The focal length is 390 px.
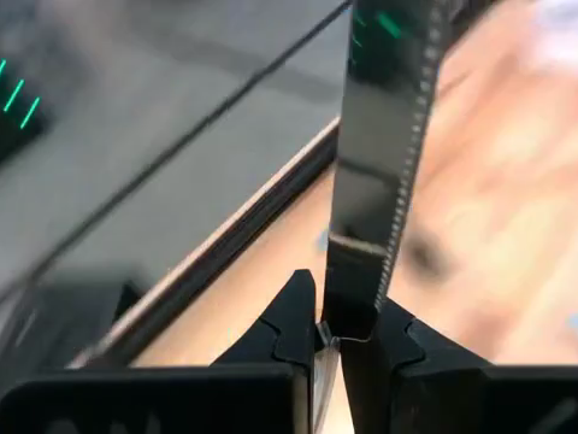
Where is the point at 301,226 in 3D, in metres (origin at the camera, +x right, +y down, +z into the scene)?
(0.013, 0.009, 0.392)

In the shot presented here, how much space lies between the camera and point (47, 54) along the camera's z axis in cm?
267.1

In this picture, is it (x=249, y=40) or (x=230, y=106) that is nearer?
(x=230, y=106)

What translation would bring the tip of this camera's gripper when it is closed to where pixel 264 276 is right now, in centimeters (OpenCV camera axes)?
(-3.3, 3.6, 25.6)

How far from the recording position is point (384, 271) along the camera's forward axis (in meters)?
0.069

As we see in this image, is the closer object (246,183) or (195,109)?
(246,183)

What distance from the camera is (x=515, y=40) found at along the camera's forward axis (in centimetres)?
49.3

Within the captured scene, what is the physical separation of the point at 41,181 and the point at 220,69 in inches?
46.52

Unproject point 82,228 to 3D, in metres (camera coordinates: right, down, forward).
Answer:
(-0.949, 0.053, 1.783)

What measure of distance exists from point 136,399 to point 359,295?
47 mm

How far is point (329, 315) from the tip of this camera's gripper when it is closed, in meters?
0.030

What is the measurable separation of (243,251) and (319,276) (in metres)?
0.083

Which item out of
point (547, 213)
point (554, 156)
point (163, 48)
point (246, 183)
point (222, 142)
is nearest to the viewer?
point (547, 213)

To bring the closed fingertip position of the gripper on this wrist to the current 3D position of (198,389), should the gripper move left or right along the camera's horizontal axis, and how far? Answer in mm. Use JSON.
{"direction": "left", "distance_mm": 18}

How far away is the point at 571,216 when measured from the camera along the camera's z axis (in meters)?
0.333

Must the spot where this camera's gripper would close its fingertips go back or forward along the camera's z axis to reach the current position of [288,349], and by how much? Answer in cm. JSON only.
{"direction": "back", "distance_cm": 4.6}

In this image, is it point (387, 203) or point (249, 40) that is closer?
point (387, 203)

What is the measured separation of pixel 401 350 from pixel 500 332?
275 millimetres

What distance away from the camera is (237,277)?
0.371 meters

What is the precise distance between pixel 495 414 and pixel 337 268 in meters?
0.038

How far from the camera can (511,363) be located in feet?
0.932

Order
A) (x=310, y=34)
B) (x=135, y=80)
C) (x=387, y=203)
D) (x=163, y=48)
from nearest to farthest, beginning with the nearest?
(x=387, y=203) < (x=310, y=34) < (x=135, y=80) < (x=163, y=48)

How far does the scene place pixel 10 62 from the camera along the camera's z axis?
8.673 ft

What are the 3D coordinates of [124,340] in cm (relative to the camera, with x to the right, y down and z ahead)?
(-14.5, 10.9, 34.0)

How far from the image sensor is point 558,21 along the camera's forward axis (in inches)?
16.02

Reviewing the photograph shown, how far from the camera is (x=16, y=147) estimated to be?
2276mm

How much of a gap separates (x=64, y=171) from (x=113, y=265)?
2.698 feet
